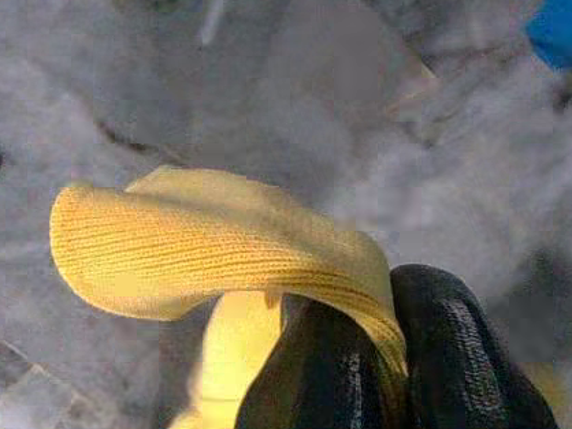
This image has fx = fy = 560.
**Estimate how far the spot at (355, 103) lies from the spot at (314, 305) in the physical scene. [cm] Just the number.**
80.0

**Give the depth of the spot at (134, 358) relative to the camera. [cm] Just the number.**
62.8

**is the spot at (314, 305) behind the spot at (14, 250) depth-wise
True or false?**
false

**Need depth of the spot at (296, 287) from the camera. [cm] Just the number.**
7.0

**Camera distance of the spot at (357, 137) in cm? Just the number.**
81.9

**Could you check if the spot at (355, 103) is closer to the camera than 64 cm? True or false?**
false

